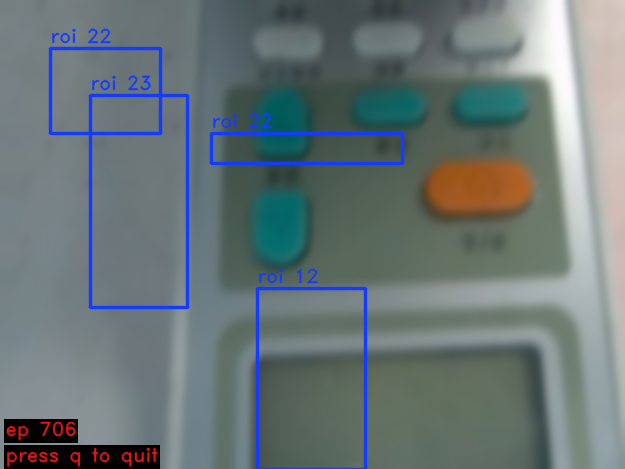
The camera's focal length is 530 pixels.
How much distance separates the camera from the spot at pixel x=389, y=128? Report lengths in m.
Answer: 0.066 m
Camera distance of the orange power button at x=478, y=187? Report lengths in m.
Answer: 0.064 m
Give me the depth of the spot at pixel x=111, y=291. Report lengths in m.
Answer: 0.087 m
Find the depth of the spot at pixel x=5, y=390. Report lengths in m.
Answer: 0.088 m
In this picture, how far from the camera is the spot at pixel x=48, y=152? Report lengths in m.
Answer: 0.090 m
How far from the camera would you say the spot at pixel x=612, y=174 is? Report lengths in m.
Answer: 0.079 m
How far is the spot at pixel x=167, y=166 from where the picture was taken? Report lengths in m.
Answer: 0.088 m
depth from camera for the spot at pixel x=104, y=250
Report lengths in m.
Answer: 0.088 m
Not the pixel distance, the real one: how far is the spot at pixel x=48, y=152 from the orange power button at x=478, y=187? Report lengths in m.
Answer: 0.068 m
